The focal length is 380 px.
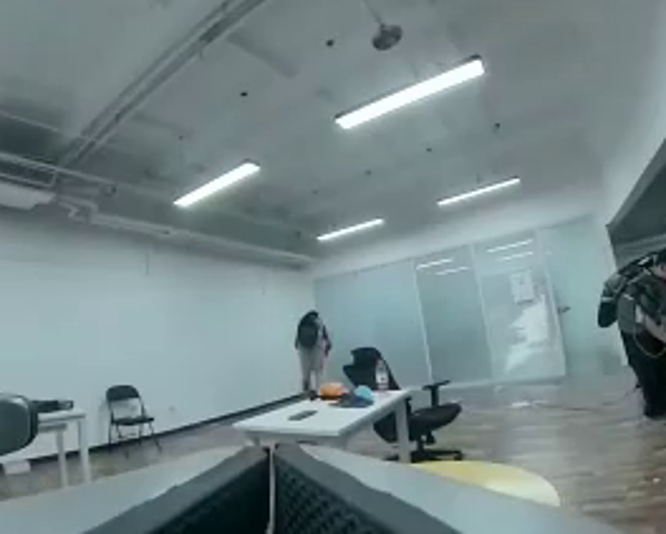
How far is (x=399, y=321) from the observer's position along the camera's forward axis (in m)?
6.832

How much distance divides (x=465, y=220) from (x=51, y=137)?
6.150 metres

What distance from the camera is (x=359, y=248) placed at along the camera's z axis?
289.37 inches

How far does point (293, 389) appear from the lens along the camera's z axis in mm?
6887

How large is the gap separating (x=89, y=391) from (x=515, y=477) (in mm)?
4466

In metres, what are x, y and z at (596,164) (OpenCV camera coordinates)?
(4.188, -1.559, 5.444)

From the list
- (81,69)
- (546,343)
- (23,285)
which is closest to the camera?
(81,69)

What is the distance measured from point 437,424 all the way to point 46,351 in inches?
157.26

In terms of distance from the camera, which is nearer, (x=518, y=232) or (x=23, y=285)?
(x=23, y=285)

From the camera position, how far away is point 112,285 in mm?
4331

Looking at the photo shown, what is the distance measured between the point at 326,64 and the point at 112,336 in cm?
399.0

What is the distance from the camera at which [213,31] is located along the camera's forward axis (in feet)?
8.110

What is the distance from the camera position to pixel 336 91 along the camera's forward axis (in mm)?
3915

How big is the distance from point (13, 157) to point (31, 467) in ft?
10.244

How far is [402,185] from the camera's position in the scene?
671.6 centimetres

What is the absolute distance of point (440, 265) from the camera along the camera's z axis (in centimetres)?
660.1

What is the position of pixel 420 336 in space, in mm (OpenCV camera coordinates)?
(1525, 1204, 6622)

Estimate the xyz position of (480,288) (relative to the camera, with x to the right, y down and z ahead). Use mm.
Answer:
(2444, 356, 6233)

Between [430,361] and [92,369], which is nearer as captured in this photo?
[92,369]

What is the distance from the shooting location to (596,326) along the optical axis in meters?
5.335

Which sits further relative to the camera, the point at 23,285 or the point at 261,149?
the point at 261,149

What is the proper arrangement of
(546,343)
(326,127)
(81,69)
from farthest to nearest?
(546,343) → (326,127) → (81,69)

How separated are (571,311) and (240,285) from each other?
208.81 inches
